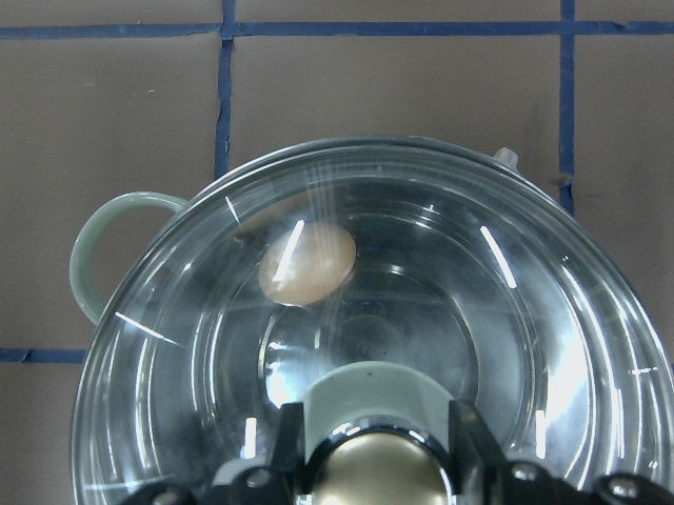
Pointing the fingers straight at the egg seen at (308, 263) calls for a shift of 3.0 centimeters left and 4.2 centimeters up.
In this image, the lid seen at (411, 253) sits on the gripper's right.
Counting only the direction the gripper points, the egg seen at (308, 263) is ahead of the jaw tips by 11.4 centimeters.
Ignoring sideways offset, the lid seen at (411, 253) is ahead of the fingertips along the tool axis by 11.6 centimeters.
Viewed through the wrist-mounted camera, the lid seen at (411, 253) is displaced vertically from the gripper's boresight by 4.8 centimeters up.
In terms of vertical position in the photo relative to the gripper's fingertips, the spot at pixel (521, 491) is further down.
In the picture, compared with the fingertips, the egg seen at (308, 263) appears higher.
